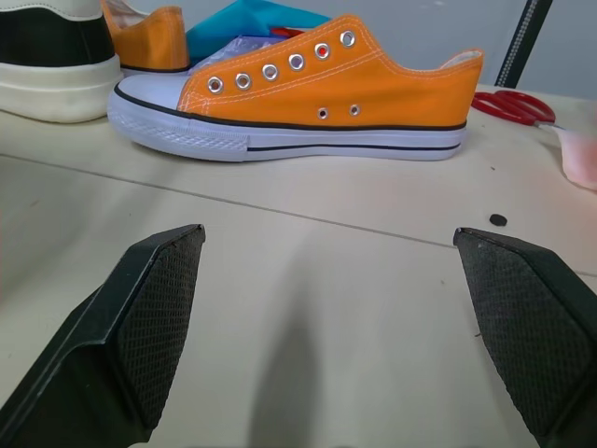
(1) Say the depth of pixel (235, 192).
A: 10.2 cm
B: 21.8 cm
Solution: B
(2) What distance separates pixel (299, 144) from the camera?
A: 37.7 cm
B: 25.1 cm
Solution: B
(3) How much farther away does pixel (423, 104) sit than pixel (254, 421)?
A: 14.5 cm
B: 7.7 cm
C: 4.1 cm
Solution: A
